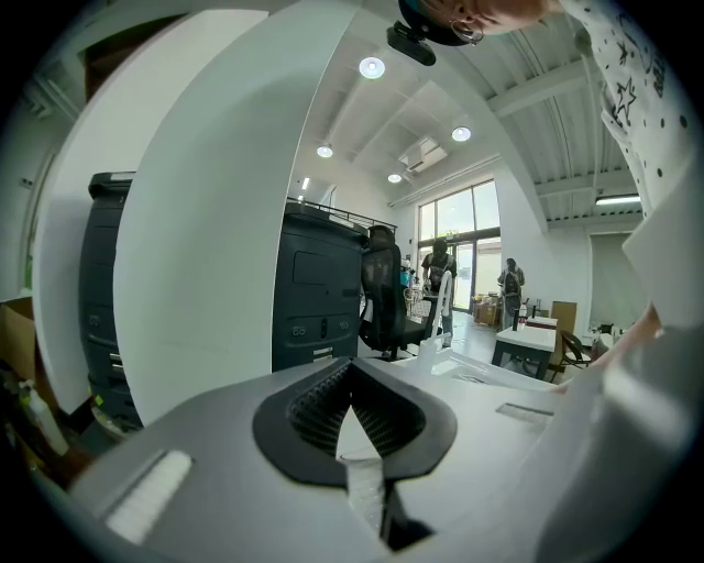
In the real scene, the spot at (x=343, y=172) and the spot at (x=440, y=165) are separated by 3.5 m, point to point.
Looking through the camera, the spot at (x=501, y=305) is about 3.2 m away.
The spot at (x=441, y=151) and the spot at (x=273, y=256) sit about 6.2 m from each other.
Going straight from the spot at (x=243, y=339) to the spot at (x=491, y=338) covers 4.0 m.
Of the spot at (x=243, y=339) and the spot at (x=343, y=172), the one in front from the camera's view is the spot at (x=243, y=339).
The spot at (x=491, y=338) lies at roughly 2.6 m from the camera.
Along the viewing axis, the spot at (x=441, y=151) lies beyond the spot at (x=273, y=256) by 3.9 m.
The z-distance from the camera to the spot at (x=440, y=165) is 4.6 m.
